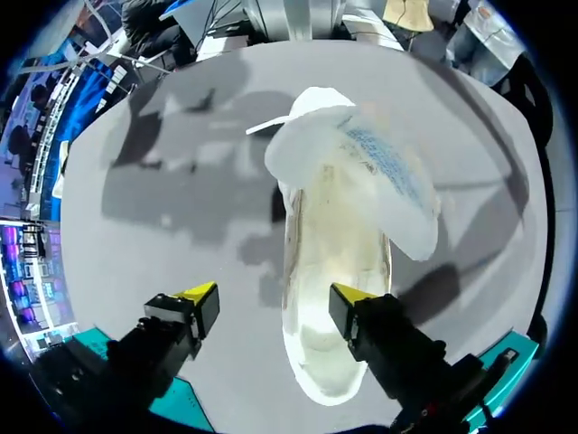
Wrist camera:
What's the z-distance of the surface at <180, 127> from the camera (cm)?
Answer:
23.8
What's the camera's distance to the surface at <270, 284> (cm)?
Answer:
21.0
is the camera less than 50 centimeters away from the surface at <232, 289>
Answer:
yes
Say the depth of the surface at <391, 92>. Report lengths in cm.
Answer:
19.9
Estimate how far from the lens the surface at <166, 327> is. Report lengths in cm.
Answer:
5.6
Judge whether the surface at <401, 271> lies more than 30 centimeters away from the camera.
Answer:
no
